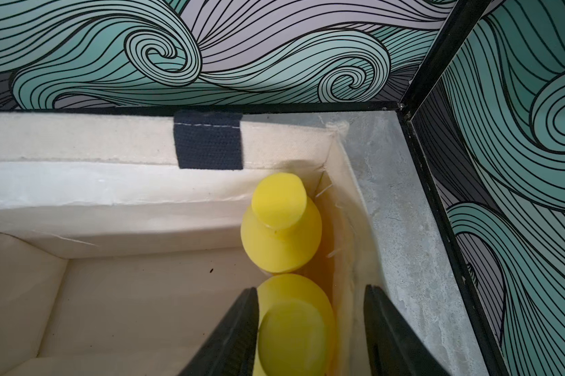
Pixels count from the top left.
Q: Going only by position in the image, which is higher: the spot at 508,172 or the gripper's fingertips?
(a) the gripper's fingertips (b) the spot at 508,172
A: (b) the spot at 508,172
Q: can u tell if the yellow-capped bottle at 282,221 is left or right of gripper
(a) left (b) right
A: (a) left
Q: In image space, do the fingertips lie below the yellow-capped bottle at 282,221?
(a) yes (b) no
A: (a) yes
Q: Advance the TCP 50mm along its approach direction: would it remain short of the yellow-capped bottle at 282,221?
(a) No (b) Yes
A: (a) No
